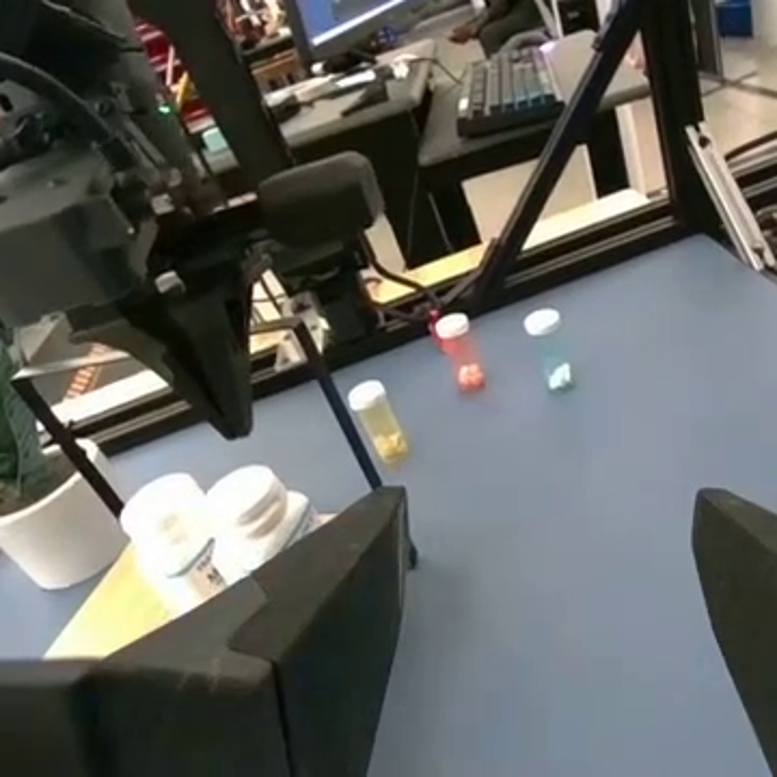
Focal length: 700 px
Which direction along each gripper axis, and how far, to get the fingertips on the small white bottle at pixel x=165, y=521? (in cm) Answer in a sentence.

The gripper should go 17.0 centimeters to the left, 11.9 centimeters down and 20.2 centimeters forward.

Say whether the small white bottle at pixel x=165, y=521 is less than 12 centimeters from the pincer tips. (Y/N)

N

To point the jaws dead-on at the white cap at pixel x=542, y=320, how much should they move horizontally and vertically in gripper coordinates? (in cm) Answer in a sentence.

Aligning the claw with the white cap at pixel x=542, y=320 in gripper coordinates takes 2.9 centimeters to the right and 7.4 centimeters down.

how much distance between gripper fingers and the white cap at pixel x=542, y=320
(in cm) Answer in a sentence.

I estimate 43.5 centimeters.

